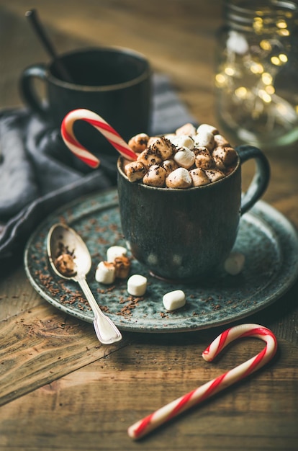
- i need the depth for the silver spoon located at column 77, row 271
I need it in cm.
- I'd say 63.4 cm.
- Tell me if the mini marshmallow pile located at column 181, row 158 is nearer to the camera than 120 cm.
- Yep
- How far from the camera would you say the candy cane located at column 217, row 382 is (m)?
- Its depth is about 0.536 m.
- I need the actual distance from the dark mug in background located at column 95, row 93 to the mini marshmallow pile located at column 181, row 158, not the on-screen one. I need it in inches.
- It comes to 7.2 in.
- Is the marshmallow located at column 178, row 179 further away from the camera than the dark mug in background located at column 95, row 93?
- Nope
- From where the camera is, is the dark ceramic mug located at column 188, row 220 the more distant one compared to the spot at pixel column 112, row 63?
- Nope
